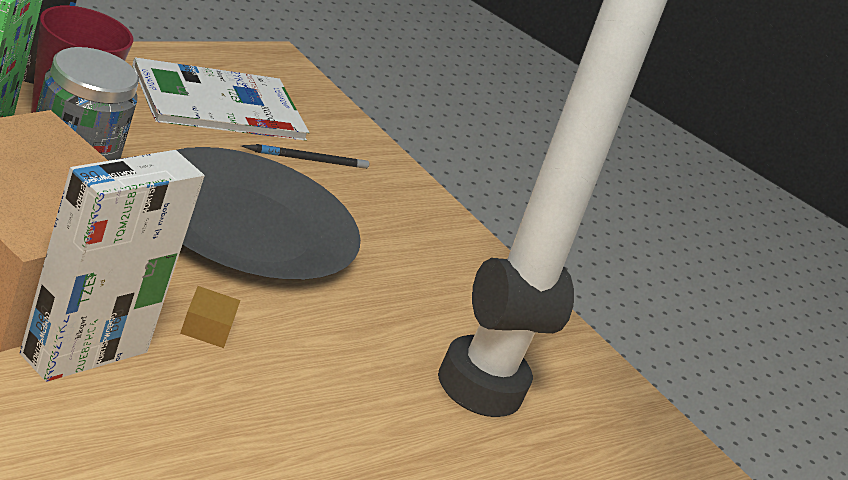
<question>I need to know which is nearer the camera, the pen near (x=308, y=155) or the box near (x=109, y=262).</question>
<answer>box</answer>
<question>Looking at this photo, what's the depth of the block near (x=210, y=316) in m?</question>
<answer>1.24</answer>
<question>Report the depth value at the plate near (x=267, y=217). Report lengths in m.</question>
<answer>1.45</answer>
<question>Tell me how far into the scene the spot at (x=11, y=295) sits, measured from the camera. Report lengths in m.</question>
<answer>1.12</answer>
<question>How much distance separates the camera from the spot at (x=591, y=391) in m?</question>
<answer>1.40</answer>
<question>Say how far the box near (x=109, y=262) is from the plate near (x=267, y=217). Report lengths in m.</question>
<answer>0.35</answer>
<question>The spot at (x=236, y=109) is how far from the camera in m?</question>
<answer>1.60</answer>
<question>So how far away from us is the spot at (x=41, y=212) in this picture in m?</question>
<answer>1.17</answer>
